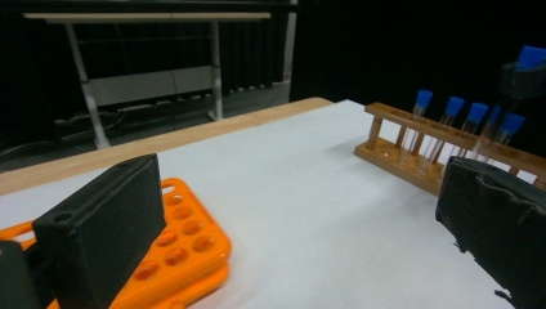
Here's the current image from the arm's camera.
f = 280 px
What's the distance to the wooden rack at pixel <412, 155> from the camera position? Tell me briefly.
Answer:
The z-distance from the camera to the wooden rack at pixel <412, 155> is 443 mm.
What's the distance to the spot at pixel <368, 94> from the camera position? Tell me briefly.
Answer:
The z-distance from the camera to the spot at pixel <368, 94> is 1243 mm.
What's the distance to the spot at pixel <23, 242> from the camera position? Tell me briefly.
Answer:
The z-distance from the camera to the spot at pixel <23, 242> is 217 mm.
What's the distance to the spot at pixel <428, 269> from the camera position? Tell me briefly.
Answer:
The z-distance from the camera to the spot at pixel <428, 269> is 276 mm.
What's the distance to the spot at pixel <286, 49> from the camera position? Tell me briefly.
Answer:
The z-distance from the camera to the spot at pixel <286, 49> is 2731 mm.
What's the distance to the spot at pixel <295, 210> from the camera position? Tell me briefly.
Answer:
The z-distance from the camera to the spot at pixel <295, 210> is 341 mm.
